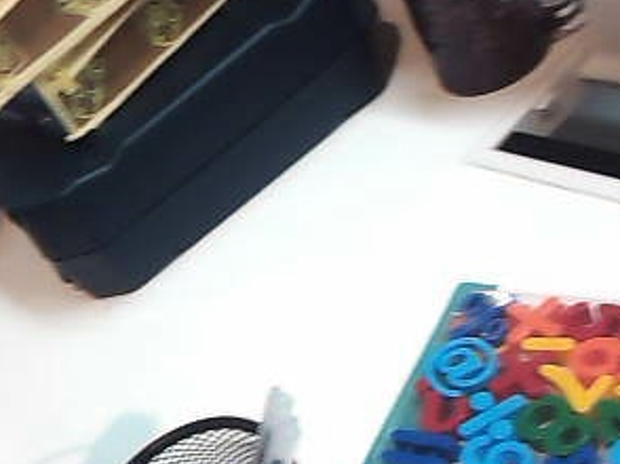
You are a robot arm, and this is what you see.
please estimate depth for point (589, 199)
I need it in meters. 0.513
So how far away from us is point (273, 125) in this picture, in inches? 25.0
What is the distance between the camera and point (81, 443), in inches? 21.4
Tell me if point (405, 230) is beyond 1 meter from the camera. No.
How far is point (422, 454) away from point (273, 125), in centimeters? 28.1
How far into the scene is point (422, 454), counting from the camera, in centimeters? 42.5
